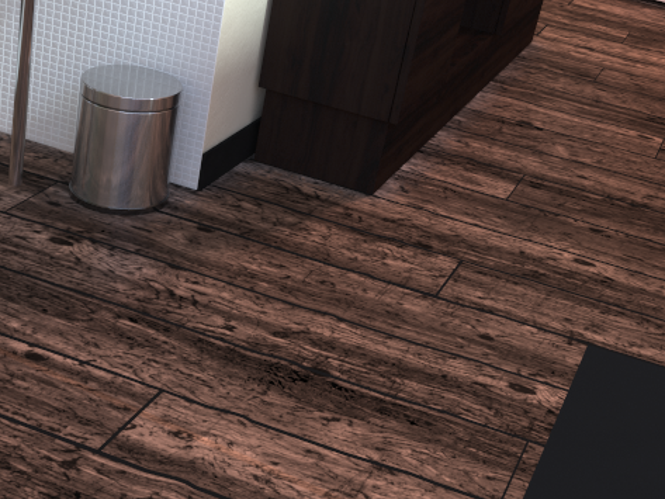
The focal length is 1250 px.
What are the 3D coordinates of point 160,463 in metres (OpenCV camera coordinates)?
(-0.27, 0.33, 1.98)

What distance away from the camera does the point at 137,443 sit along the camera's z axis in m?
2.01

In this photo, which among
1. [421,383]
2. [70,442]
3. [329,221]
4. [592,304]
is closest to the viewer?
[70,442]

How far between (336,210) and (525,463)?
0.98 m

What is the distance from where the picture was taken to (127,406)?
2.10 metres

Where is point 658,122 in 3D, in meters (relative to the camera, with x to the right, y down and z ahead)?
(1.04, -0.40, 3.95)

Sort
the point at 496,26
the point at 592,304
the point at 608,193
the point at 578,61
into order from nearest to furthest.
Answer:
the point at 592,304, the point at 608,193, the point at 496,26, the point at 578,61

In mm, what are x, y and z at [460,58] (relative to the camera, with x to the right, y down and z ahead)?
(364, -544, 3520)

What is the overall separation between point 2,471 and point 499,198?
1629 millimetres

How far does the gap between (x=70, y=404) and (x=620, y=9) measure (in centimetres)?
388

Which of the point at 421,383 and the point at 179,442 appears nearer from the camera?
the point at 179,442

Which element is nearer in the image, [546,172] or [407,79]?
[407,79]

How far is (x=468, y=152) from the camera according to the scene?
3430mm

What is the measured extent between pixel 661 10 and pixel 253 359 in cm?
374

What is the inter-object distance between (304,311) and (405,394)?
1.04 feet

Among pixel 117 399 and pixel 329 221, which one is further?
pixel 329 221

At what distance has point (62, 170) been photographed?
114 inches

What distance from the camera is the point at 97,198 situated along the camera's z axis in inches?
107

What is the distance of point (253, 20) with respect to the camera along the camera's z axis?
9.47 ft

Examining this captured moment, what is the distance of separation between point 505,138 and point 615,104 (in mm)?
654

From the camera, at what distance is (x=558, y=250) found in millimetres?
2929

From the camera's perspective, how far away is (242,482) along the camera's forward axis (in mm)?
1966

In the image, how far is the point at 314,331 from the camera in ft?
7.92
